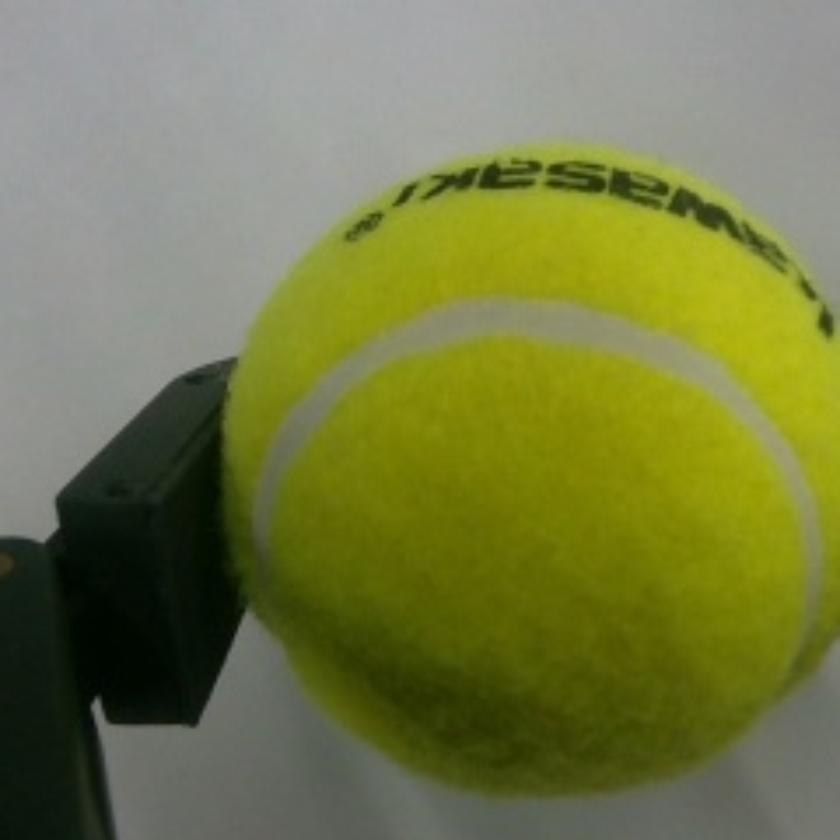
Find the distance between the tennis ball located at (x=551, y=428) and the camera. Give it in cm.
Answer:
6.3 centimeters
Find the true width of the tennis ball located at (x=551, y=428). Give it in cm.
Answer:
6.2 centimeters
